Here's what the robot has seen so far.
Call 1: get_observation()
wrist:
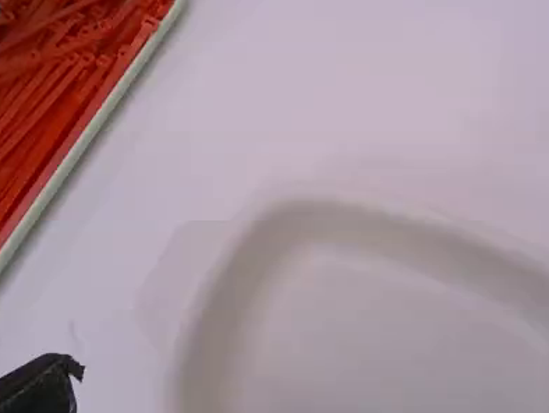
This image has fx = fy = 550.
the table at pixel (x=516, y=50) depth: 330 mm.
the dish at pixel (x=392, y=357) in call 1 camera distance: 266 mm.
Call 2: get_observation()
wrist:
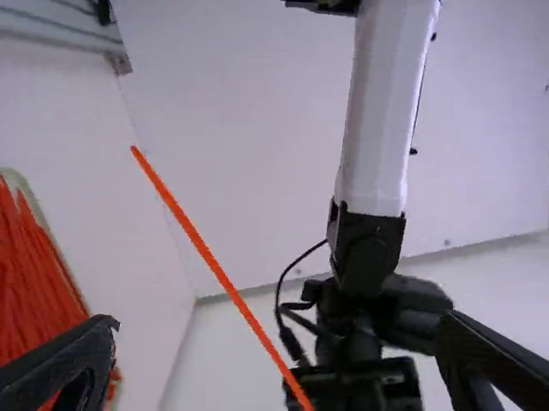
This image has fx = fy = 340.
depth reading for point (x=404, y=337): 317 mm.
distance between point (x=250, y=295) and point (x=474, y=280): 588 mm.
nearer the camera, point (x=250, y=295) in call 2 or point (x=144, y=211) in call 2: Point (x=144, y=211) in call 2.
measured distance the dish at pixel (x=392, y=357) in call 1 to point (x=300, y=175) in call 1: 115 mm.
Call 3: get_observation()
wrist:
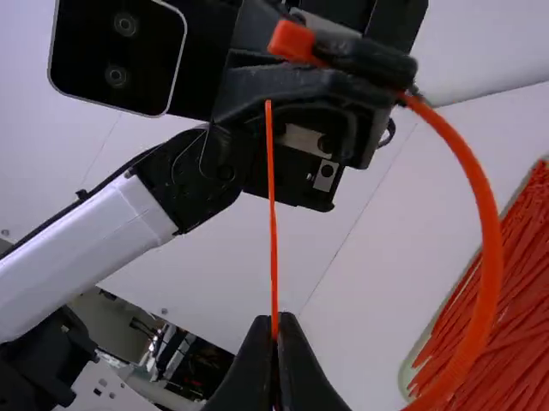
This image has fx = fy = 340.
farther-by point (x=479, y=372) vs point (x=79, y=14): 246 mm.
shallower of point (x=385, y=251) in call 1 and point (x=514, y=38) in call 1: Point (x=385, y=251) in call 1.
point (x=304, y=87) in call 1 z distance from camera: 345 mm.
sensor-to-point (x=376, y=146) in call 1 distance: 319 mm.
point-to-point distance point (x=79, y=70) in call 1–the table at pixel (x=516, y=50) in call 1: 277 mm.
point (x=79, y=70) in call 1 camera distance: 354 mm.
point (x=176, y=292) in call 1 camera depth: 302 mm.
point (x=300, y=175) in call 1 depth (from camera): 319 mm.
